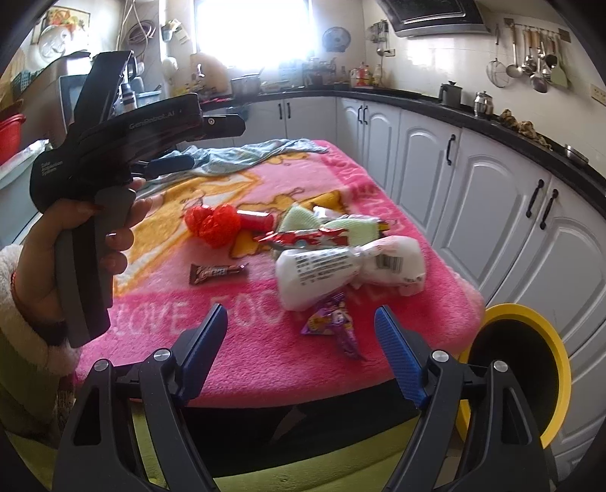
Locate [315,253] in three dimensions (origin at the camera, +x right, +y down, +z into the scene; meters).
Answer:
(0.015, 0.005, 0.241)

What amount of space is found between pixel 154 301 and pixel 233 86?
1747 mm

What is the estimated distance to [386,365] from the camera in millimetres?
195

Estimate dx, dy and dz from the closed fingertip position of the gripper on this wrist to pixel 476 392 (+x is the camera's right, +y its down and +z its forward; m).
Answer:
(0.066, 0.018, -0.073)

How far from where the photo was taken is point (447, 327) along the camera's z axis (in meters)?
0.213

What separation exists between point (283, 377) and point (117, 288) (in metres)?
0.295

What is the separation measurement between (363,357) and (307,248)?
13.4cm

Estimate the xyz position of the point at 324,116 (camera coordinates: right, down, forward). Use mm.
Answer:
(181, -1051, 1627)

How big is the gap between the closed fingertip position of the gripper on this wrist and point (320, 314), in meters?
0.109

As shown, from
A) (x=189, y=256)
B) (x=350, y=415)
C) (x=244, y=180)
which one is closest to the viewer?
(x=350, y=415)

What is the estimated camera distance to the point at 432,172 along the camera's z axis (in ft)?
2.795

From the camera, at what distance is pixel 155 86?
3.951ft

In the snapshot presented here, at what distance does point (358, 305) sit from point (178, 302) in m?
0.223

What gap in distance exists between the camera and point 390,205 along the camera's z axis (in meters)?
0.416

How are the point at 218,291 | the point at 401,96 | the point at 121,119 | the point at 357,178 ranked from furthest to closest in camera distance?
the point at 401,96, the point at 357,178, the point at 218,291, the point at 121,119

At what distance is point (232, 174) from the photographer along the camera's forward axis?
1.905 feet

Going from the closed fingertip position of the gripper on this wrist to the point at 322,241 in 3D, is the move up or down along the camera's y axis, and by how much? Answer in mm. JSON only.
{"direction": "up", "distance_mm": 44}

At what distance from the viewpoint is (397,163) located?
1091 millimetres

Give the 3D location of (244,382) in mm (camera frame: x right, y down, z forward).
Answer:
(-53, 126, 188)

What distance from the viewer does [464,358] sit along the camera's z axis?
222mm

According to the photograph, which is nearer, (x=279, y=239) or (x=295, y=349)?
(x=295, y=349)

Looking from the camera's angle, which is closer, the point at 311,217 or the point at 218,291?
the point at 218,291

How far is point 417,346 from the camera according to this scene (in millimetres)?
82

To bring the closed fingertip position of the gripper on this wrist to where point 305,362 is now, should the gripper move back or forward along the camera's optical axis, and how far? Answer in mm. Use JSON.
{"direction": "forward", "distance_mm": 75}

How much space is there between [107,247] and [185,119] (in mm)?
105

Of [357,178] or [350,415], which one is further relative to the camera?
[357,178]

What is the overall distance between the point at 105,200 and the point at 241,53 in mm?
2252
